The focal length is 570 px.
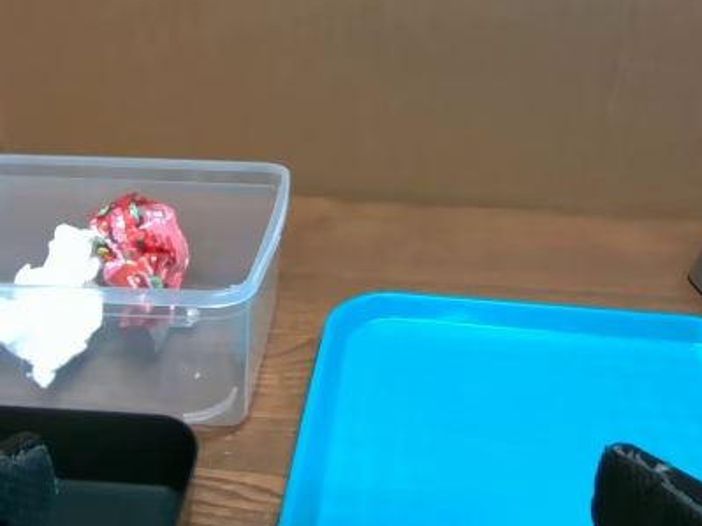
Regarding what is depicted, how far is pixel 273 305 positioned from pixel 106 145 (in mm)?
371

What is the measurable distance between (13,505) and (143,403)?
244 mm

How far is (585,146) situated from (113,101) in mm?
503

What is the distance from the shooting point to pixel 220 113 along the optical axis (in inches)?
23.99

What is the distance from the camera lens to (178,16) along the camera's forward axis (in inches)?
22.25

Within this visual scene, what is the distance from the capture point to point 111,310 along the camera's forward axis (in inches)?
10.64

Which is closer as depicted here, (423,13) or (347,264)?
(347,264)

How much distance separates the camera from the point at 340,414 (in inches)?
13.34

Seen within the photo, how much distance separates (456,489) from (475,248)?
11.01 inches

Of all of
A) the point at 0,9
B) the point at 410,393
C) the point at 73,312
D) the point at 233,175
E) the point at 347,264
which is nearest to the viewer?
the point at 73,312

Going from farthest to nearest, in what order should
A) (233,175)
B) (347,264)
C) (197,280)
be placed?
1. (347,264)
2. (197,280)
3. (233,175)

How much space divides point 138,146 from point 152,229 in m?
0.275

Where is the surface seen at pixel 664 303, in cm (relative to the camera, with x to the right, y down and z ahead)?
(24.8, 3.2, 46.4)

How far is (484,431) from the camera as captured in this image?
1.085 feet

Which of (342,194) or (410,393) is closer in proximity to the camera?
(410,393)

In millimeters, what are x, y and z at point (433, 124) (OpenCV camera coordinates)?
(83, -142, 588)

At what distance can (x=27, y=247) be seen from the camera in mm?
446

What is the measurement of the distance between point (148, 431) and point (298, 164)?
40.4 centimetres

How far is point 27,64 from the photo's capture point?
61.1cm

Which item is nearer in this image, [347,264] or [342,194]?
[347,264]

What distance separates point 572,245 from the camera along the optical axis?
0.545 m

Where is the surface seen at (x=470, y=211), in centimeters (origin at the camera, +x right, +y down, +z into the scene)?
(12.5, -5.4, 60.8)

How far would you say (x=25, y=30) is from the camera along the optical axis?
0.592 meters
